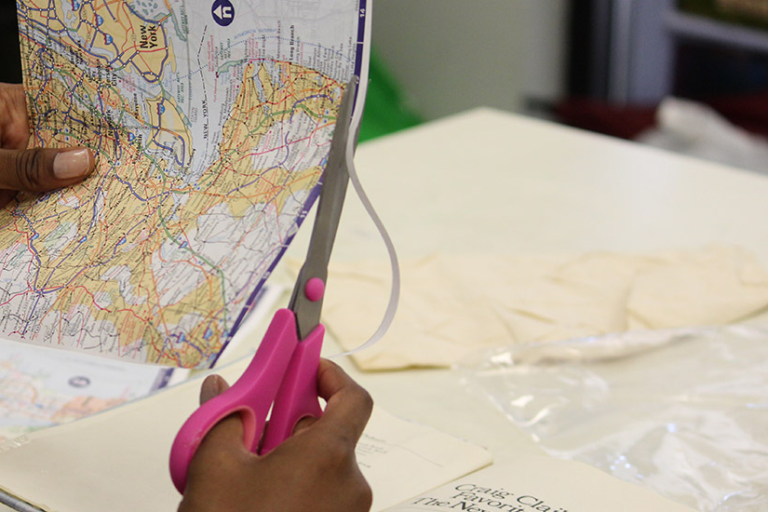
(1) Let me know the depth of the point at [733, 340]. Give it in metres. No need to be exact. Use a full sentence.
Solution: The point at [733, 340] is at a depth of 0.92 metres.
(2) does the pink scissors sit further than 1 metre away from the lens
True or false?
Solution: False.
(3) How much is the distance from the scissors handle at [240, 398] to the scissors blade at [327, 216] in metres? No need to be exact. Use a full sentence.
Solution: Taking depth into account, the scissors handle at [240, 398] and the scissors blade at [327, 216] are 0.09 metres apart.
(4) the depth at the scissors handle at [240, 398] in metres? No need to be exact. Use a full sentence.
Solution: The distance from the camera to the scissors handle at [240, 398] comes out to 0.66 metres.
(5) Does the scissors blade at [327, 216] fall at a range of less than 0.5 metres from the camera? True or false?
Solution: False.
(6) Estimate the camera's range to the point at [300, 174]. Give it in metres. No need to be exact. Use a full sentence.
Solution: The point at [300, 174] lies at roughly 0.68 metres from the camera.
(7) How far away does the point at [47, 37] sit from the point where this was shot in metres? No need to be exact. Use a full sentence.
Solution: The distance from the camera to the point at [47, 37] is 0.77 metres.
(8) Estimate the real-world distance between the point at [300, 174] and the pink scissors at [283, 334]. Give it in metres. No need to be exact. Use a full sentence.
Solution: The distance separating the point at [300, 174] and the pink scissors at [283, 334] is roughly 0.07 metres.
